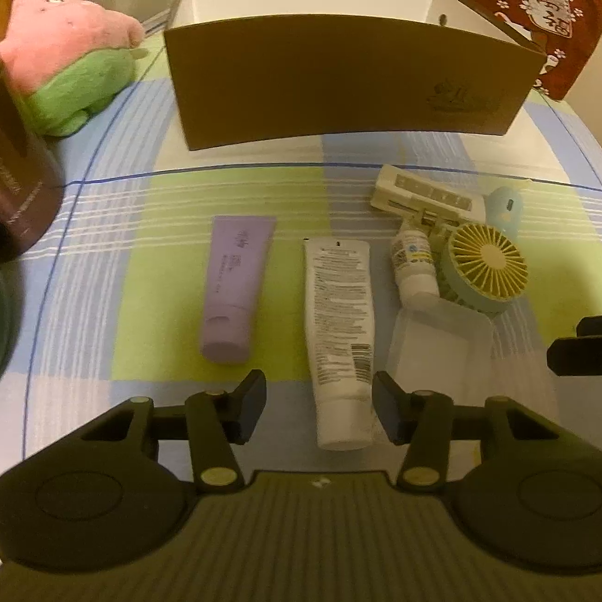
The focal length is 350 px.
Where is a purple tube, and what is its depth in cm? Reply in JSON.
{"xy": [236, 287], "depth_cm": 19.5}
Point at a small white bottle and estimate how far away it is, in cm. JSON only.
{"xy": [416, 266], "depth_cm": 20.9}
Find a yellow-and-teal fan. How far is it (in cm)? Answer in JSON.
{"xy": [485, 268], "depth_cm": 20.3}
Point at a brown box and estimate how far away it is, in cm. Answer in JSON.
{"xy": [348, 78], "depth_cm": 23.7}
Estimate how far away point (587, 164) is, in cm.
34.0
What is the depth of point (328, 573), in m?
0.04
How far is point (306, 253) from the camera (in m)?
0.23
